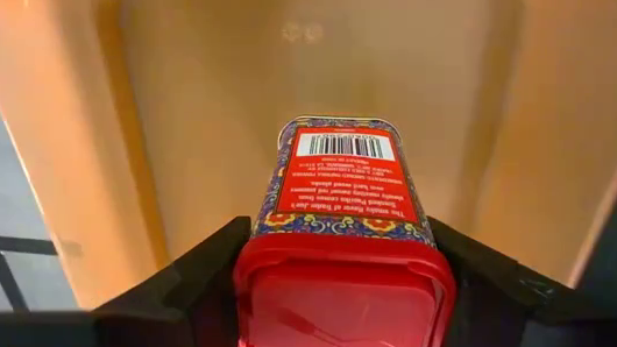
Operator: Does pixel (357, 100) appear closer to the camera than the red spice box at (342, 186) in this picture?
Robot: No.
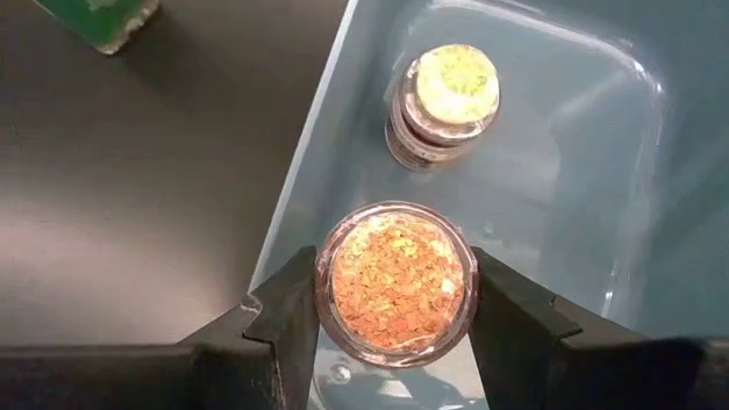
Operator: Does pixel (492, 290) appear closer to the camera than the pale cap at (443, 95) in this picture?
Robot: Yes.
